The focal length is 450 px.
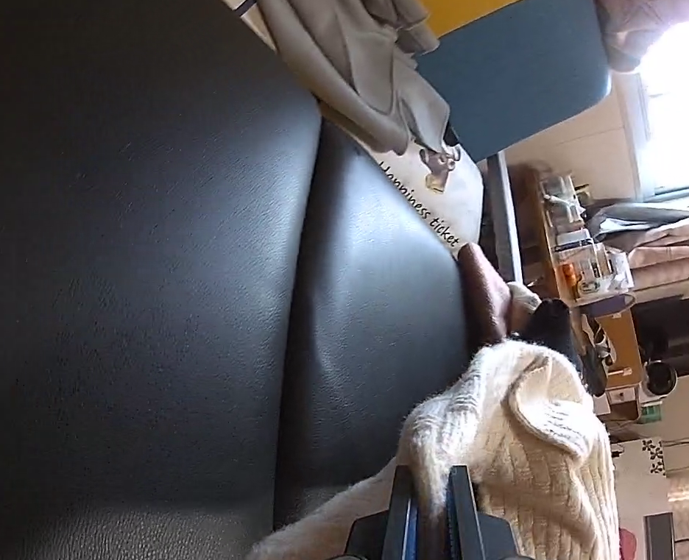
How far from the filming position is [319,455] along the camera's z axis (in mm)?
269

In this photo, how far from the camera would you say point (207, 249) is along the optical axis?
244 millimetres

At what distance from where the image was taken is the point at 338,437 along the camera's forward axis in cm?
28.9

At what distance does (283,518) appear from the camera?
0.228 m

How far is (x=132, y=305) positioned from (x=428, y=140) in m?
0.683

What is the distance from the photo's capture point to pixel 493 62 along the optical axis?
0.859 metres

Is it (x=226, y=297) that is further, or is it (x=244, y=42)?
(x=244, y=42)

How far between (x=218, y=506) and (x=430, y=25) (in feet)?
2.867

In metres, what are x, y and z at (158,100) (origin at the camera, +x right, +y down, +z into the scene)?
(-0.112, -0.107, 0.236)

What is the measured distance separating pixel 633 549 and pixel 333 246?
2.940 metres

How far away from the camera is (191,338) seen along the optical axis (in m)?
0.220

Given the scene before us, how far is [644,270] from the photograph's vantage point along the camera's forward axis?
1.598 m

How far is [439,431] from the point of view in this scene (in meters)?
0.121

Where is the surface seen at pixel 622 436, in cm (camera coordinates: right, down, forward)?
(195.8, 107.8, 263.0)

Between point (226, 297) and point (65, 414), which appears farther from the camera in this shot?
point (226, 297)

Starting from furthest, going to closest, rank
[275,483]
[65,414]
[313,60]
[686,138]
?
[686,138], [313,60], [275,483], [65,414]

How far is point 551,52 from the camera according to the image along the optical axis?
0.845 m

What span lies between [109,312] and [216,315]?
0.065 metres

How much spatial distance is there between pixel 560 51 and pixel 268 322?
37.12 inches

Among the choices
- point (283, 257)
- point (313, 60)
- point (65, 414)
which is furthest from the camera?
point (313, 60)

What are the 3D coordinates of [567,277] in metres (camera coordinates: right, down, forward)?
(0.768, -0.028, 1.439)

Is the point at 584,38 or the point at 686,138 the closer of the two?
the point at 584,38

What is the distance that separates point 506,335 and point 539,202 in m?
0.992
